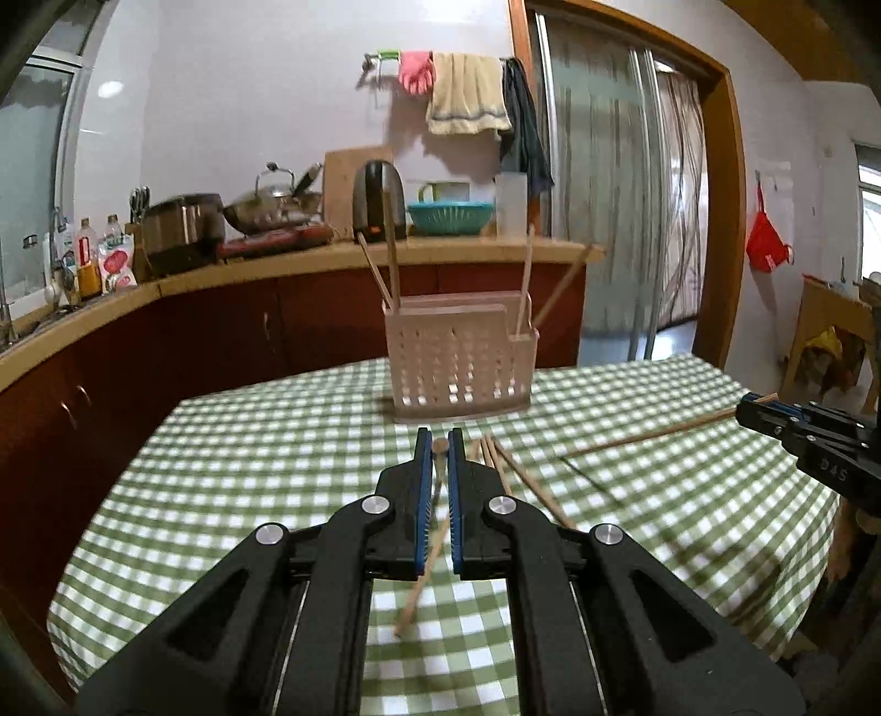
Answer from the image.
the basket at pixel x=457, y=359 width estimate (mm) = 180
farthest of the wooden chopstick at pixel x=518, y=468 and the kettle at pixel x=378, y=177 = kettle
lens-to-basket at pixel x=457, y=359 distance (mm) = 394
